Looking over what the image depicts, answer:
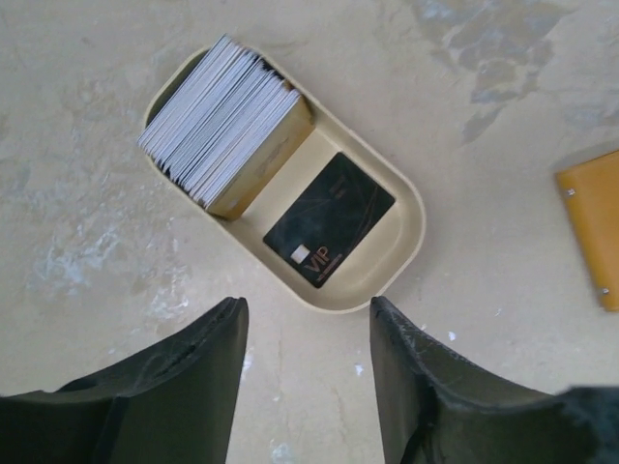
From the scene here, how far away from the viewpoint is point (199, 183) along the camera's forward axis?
24.8 centimetres

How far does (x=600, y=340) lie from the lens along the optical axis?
28.6 cm

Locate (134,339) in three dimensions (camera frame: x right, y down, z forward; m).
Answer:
(-0.129, 0.080, 0.312)

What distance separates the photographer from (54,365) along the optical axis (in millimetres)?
316

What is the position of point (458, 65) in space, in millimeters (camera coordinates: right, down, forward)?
(107, -120, 293)

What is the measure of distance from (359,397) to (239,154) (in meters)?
0.19

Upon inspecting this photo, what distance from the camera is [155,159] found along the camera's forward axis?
25.0cm

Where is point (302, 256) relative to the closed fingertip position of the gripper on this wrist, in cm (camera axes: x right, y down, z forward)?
(-0.4, -0.9, 14.9)

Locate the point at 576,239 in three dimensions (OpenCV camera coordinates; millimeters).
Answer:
(192, 5, 286)

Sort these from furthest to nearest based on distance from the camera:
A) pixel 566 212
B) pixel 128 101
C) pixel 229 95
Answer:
pixel 128 101, pixel 566 212, pixel 229 95

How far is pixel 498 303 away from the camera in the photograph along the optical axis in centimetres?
29.1

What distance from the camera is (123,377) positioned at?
0.08 meters

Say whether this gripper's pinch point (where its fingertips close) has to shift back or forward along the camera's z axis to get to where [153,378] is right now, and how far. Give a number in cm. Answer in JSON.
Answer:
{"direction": "back", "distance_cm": 7.1}

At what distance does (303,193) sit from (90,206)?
0.16 metres

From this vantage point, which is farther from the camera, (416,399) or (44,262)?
(44,262)

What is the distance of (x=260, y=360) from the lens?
0.999 ft

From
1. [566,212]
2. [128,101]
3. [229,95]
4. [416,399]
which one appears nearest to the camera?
[416,399]

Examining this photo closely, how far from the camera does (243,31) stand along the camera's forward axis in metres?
0.31

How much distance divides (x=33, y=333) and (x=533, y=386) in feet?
1.22

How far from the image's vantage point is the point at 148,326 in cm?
31.1

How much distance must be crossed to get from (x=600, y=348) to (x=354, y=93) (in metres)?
0.26

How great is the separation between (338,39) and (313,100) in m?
0.07

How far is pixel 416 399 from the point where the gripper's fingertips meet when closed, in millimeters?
79

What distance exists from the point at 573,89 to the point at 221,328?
304 millimetres

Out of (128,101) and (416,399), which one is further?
(128,101)

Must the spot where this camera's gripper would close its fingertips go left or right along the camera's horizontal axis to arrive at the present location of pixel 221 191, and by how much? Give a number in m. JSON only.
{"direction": "left", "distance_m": 0.051}

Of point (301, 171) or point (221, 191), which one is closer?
point (221, 191)
